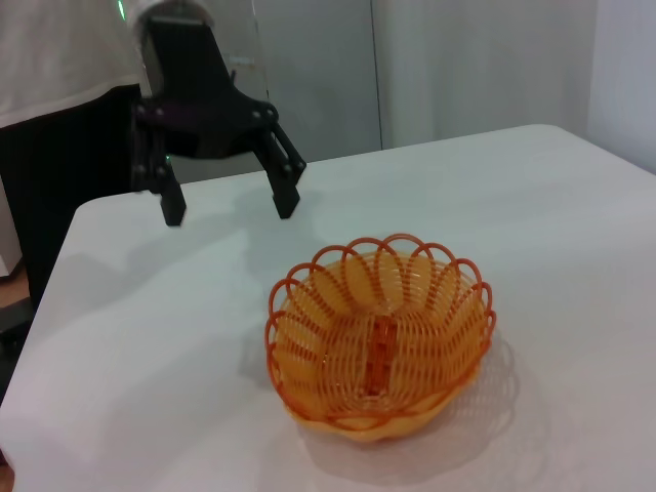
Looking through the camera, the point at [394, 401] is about 14.8 inches away.
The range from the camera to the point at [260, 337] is 18.2 inches.
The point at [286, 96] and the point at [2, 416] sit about 60.5 inches from each other.
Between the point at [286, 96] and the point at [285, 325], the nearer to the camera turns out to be the point at [285, 325].
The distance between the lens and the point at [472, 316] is 16.0 inches.
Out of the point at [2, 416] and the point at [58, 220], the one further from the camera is the point at [58, 220].
